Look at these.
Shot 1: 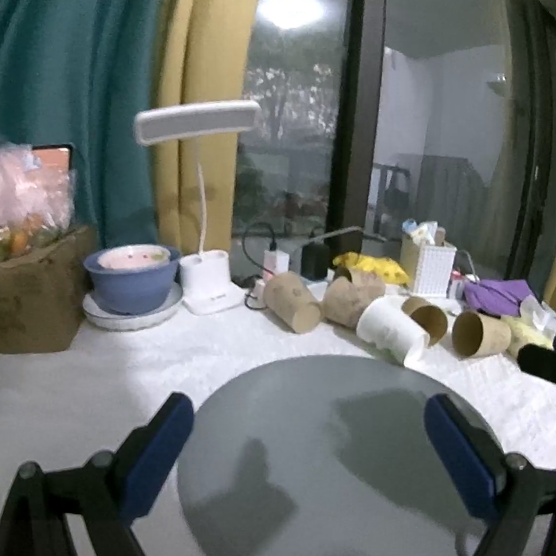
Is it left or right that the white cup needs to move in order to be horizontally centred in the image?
Left
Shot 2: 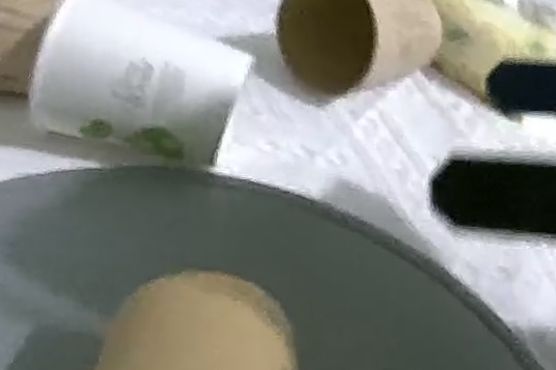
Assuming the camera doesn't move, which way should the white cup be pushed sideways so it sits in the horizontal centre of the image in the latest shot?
Right
